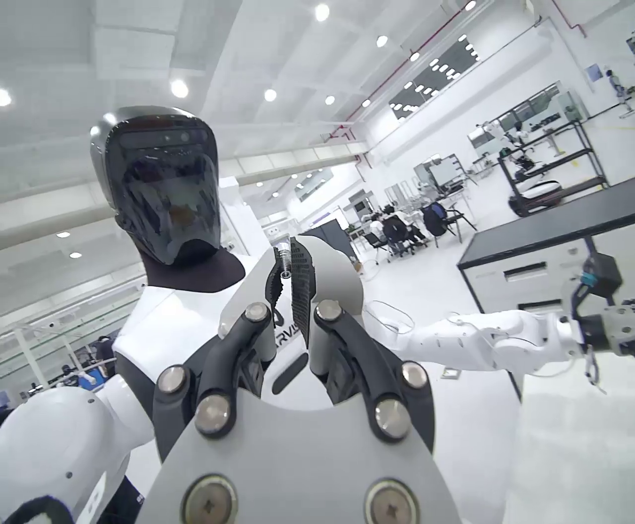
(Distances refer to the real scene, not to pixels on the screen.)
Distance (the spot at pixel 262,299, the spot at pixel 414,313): 2.95 meters.
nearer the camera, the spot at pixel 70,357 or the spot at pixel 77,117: The spot at pixel 77,117.
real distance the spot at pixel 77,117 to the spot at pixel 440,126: 6.15 meters.
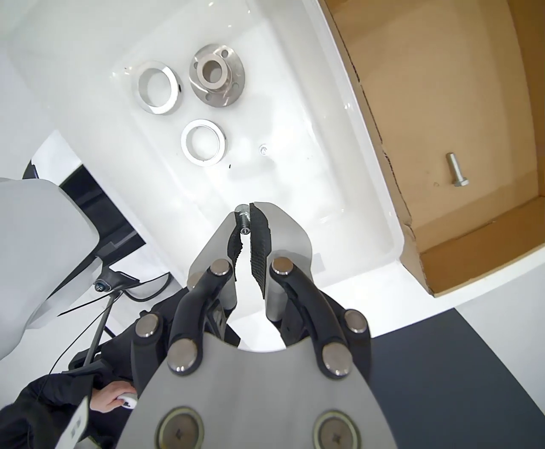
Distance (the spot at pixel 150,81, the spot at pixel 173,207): 0.14 meters.
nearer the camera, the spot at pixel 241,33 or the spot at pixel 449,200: The spot at pixel 241,33.
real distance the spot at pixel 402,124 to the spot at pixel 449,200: 0.12 meters.
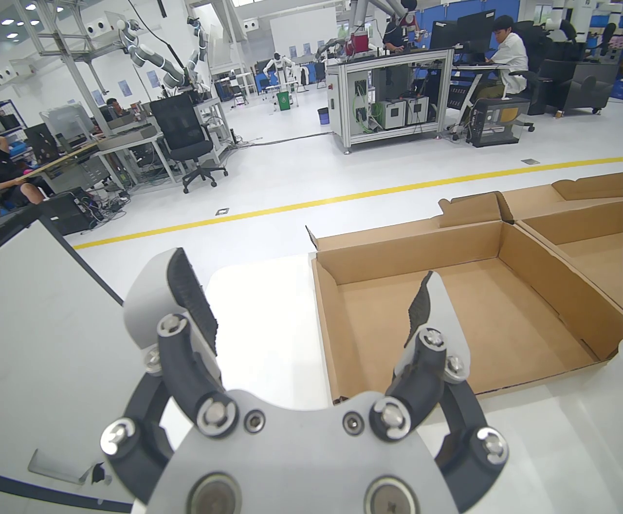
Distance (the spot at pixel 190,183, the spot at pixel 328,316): 3.65 meters.
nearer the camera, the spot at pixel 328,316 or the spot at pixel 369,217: The spot at pixel 328,316.
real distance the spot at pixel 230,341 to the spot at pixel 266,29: 7.37 meters.
